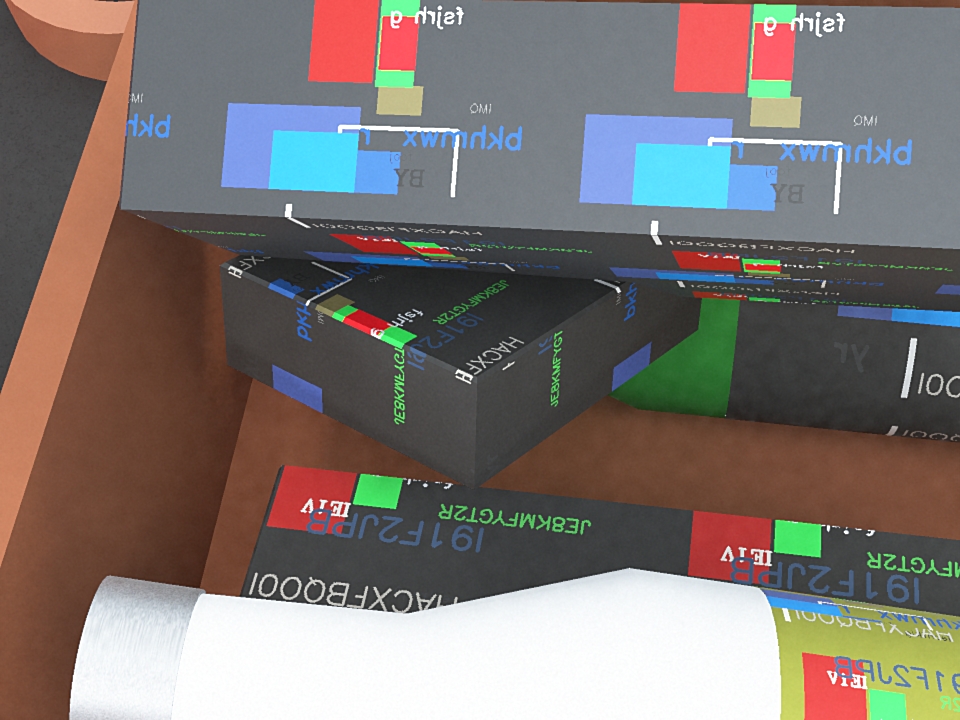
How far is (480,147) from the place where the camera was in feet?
0.829

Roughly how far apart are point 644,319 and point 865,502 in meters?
0.105

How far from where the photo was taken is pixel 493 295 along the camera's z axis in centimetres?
31.1

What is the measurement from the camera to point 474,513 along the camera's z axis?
0.338 metres

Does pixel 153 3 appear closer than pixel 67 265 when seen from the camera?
Yes

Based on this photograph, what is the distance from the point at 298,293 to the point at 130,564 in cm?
8.3

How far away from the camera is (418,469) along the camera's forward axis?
16.13 inches

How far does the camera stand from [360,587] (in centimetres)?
32.7

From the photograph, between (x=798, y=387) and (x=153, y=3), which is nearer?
(x=153, y=3)

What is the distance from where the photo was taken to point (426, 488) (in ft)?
1.126

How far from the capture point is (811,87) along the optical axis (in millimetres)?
242

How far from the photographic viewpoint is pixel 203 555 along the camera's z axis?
0.398 m

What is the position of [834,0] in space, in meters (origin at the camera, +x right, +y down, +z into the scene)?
(0.087, -0.089, 0.365)

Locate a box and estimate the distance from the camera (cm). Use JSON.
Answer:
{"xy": [444, 350], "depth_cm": 29.1}

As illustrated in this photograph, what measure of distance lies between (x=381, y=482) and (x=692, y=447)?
0.335 feet

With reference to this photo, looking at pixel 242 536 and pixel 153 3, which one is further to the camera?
pixel 242 536

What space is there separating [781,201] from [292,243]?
102 millimetres

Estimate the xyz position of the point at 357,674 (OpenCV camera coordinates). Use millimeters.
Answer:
(-21, 53, 251)
